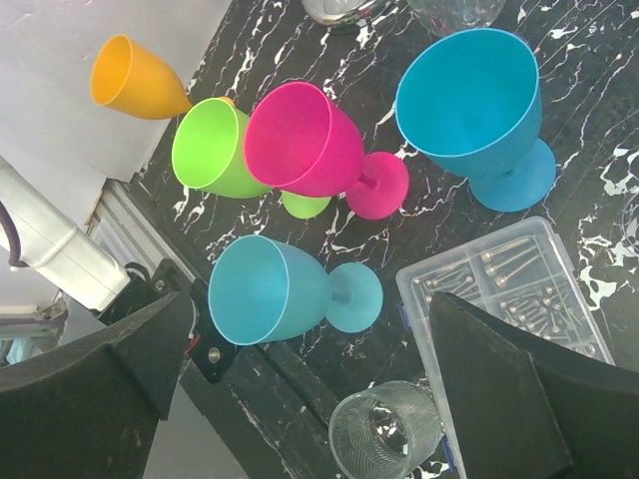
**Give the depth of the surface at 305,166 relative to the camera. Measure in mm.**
roughly 401 millimeters

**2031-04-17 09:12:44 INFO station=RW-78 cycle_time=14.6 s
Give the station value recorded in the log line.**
RW-78

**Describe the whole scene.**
Several brightly coloured goblets in orange, green, pink and blue lie on their sides on and beside a dark, marble-patterned surface. Clear glassware and a transparent box of small items are nearby. Dark gripper fingers reach in from the bottom of the view, and white and metal equipment is at the left.

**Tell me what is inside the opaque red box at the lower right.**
The box is clear, not red; it holds small items.

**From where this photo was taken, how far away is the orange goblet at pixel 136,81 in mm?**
roughly 477 millimeters

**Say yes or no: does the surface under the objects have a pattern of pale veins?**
Yes, it does.

